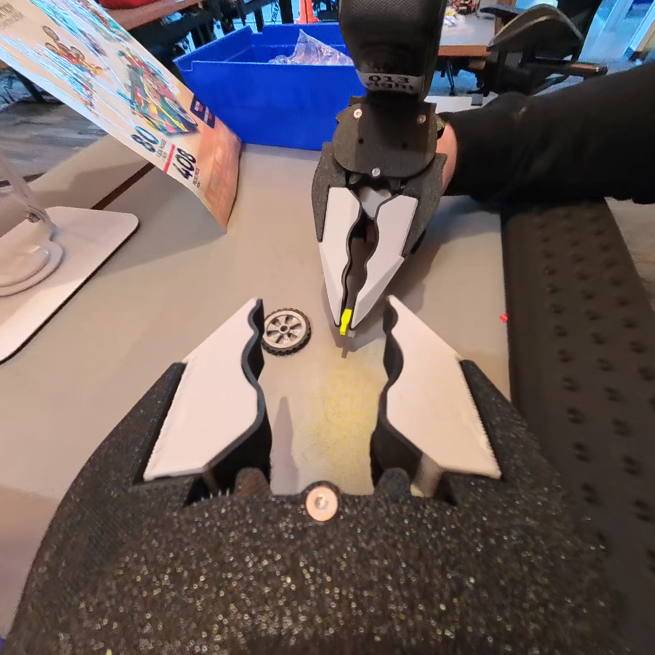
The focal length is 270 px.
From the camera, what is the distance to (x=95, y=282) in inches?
11.59

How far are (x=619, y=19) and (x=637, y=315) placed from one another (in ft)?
16.735

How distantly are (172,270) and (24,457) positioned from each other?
19.1cm

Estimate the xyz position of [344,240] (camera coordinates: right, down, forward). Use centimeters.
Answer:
(1.3, -6.4, 20.3)

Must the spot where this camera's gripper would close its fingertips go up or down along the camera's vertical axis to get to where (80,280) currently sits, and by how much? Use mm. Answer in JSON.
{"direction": "up", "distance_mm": 34}

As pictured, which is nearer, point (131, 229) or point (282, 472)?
point (282, 472)

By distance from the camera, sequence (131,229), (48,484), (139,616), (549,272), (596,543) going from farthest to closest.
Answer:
(131,229), (549,272), (48,484), (596,543), (139,616)

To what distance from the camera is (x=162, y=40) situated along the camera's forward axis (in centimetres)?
177.0

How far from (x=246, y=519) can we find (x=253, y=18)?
4965 mm

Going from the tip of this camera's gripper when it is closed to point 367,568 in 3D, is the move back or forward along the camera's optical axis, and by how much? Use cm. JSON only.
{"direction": "back", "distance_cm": 10.8}

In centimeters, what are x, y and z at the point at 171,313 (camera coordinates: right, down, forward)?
(-15.0, -1.3, 26.3)

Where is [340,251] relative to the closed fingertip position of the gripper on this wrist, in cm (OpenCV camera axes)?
(0.9, -4.1, 5.2)

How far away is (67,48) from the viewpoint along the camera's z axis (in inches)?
9.57

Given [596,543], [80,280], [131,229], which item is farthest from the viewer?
[131,229]

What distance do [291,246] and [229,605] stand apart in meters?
0.299

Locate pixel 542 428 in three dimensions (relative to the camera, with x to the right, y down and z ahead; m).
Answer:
(0.133, 0.063, 0.170)

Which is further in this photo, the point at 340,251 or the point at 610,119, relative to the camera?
the point at 610,119

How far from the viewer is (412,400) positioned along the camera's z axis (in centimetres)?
7.7

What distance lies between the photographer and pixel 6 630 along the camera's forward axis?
5.79 inches

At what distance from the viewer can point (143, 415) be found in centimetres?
7.2

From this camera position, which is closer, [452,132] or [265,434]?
[265,434]

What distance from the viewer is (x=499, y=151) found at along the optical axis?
0.830 ft

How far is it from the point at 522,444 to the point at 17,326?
0.393 metres

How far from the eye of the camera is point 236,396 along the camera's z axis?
0.078 metres

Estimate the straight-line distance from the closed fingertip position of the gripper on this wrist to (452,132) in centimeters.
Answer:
21.3

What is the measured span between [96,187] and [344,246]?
1.434ft

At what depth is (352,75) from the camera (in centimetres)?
32.3
